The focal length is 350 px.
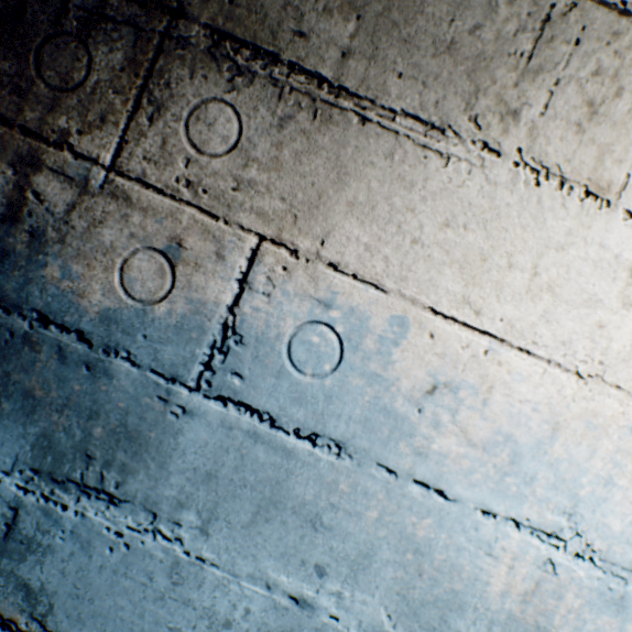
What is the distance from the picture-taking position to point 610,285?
71 centimetres

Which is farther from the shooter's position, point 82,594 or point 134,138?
point 82,594

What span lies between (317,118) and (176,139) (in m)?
0.28

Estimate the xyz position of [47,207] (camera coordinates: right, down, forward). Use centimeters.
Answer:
(-54, -22, 71)

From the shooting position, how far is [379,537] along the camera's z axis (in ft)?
2.41

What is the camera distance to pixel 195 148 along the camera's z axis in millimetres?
699

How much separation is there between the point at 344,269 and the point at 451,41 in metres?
0.49

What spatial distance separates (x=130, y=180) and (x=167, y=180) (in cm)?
8

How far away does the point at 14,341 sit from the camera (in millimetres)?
720

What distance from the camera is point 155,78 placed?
0.69 meters

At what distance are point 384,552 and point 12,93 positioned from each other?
1.20m

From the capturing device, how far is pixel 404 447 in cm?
72

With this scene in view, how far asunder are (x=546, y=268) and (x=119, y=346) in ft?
2.88

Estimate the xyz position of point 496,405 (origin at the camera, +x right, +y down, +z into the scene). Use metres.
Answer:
(0.36, 0.18, 0.72)

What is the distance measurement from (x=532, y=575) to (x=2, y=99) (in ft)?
4.74

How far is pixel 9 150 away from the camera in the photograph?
27.6 inches

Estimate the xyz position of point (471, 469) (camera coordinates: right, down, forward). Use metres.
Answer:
(0.32, 0.31, 0.72)

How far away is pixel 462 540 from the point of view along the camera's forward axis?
73 cm

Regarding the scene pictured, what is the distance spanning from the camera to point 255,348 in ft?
2.35
